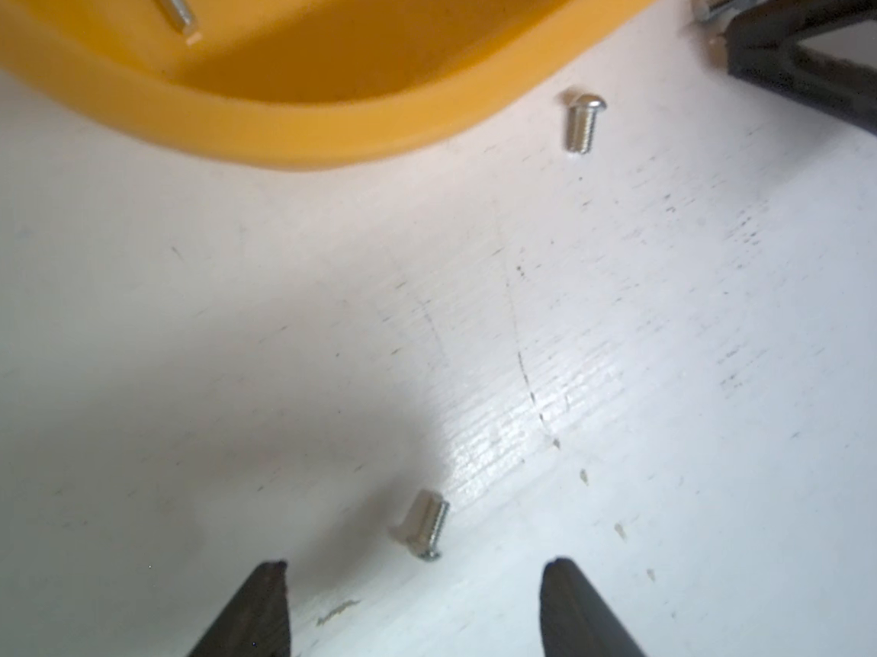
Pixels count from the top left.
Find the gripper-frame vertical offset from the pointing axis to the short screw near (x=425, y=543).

The gripper should go 2.0 cm down.

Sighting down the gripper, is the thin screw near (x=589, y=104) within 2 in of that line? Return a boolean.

False

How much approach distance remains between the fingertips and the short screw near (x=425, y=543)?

It's 2.4 cm.

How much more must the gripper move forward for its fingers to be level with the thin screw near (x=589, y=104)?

Roughly 7.5 cm.

